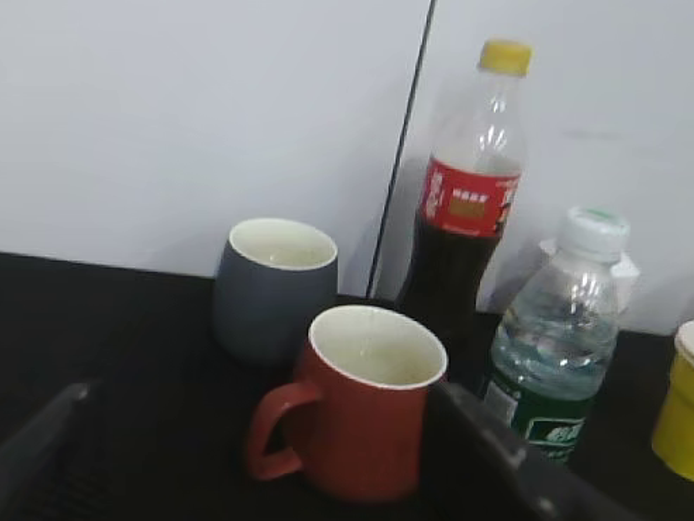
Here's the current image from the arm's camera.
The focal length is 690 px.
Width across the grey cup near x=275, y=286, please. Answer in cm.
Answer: About 8.5 centimetres.
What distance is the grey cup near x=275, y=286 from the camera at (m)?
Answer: Roughly 0.463 metres from the viewpoint.
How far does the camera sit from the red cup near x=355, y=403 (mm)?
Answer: 359 millimetres or so.
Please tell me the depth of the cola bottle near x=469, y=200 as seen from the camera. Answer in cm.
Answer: It's about 46.6 centimetres away.
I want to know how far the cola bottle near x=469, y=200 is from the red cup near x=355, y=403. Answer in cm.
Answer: Approximately 18.1 centimetres.
